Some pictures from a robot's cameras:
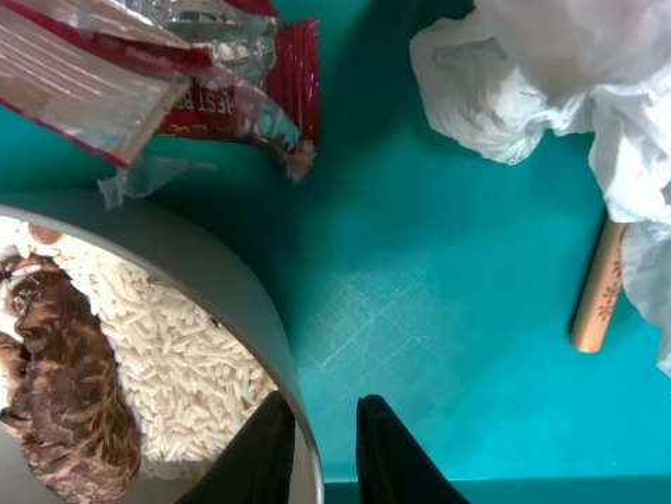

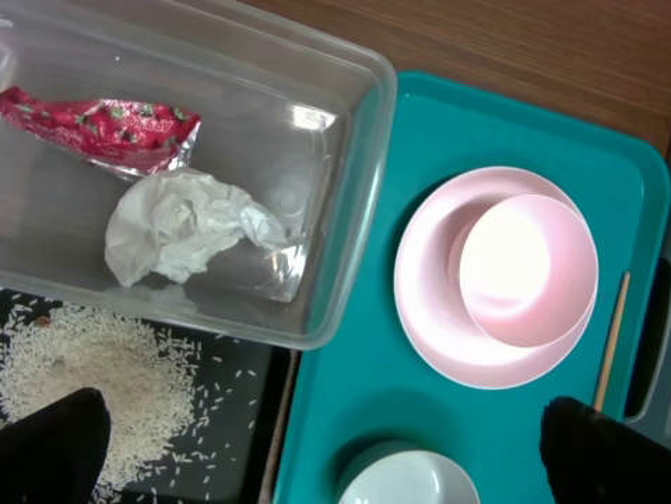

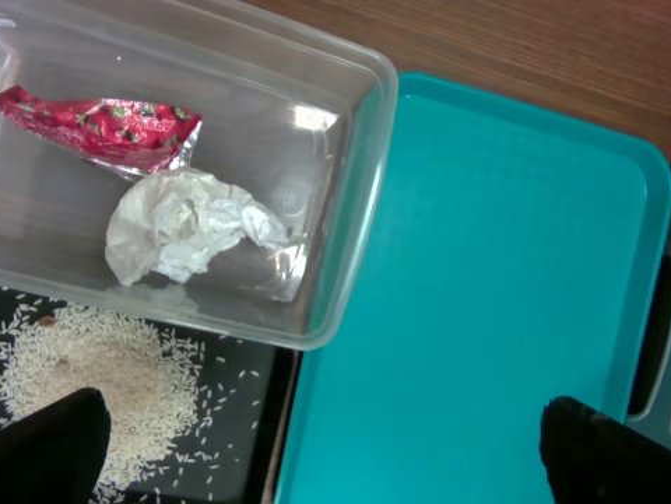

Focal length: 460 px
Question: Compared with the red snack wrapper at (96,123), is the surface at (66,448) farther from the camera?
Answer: Nope

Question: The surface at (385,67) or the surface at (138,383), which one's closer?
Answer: The surface at (385,67)

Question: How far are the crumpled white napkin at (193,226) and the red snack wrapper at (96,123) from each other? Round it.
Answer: 4 inches

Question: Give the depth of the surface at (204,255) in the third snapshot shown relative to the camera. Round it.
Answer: 13 inches

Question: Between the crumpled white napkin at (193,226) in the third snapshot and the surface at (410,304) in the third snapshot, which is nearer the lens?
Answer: The crumpled white napkin at (193,226) in the third snapshot

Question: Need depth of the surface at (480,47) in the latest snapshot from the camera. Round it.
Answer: 16 inches

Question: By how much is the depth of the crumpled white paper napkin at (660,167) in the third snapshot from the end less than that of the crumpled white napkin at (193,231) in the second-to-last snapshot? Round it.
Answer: 9 inches

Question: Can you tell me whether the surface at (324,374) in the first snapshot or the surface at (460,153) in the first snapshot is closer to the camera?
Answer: The surface at (460,153) in the first snapshot

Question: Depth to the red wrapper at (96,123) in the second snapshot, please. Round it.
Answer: 12 inches

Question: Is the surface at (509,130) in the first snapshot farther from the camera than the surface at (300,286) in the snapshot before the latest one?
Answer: Nope

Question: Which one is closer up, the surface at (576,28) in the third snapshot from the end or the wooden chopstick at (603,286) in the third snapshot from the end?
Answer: The surface at (576,28) in the third snapshot from the end

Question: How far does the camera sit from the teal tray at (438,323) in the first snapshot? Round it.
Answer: 5 inches

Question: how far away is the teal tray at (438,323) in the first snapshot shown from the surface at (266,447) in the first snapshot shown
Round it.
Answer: 3 inches

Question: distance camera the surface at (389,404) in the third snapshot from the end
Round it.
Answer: 6 inches

